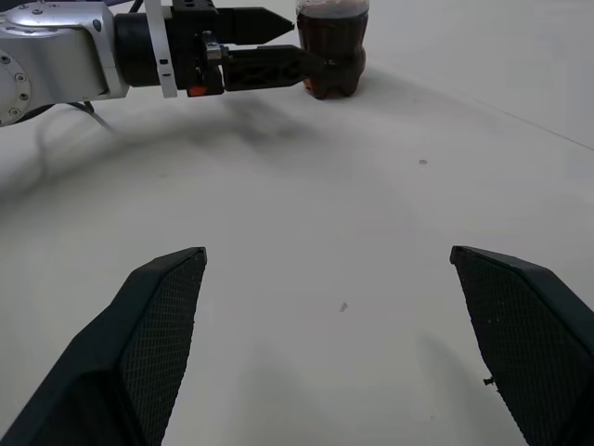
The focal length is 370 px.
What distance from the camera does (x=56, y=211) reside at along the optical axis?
0.266m

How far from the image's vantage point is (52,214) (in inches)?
10.44

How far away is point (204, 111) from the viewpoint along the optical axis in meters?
0.338

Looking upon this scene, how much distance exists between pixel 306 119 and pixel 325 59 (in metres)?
0.051

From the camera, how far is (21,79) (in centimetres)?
22.8

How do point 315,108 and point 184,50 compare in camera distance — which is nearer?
point 184,50

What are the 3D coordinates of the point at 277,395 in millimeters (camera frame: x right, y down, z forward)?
(-6, 67, 141)

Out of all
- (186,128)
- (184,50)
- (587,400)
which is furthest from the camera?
(186,128)

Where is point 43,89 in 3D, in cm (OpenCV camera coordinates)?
(-16.5, -8.9, 23.7)

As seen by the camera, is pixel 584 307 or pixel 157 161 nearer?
pixel 584 307

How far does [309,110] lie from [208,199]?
0.430 ft

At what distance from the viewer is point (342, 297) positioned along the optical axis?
19.0 centimetres

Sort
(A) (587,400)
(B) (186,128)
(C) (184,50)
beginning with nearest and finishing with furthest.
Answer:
(A) (587,400) → (C) (184,50) → (B) (186,128)

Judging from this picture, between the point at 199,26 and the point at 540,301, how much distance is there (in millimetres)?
259

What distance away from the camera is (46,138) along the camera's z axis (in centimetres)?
33.0

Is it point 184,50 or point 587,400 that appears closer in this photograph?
point 587,400

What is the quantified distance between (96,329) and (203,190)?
208 mm

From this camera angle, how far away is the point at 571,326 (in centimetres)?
6.2

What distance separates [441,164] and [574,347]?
21.9 centimetres

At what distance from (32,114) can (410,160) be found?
10.86 inches

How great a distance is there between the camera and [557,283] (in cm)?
7.2

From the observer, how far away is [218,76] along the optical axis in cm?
25.9

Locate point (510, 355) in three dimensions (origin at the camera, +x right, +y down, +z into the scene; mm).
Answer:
(46, 28, 77)
